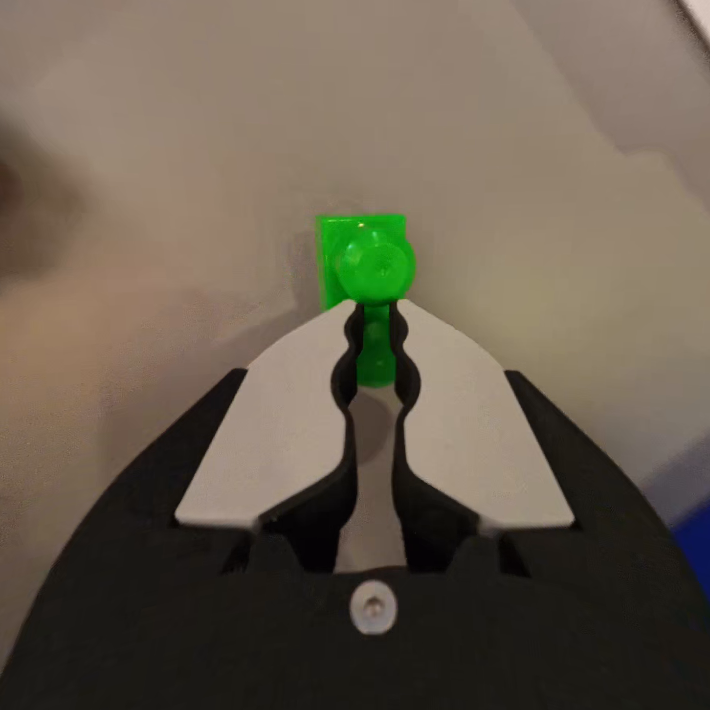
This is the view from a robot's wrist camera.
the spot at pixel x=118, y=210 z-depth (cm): 18.4
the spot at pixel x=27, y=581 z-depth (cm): 19.7
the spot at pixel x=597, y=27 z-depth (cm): 17.4
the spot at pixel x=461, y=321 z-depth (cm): 18.9
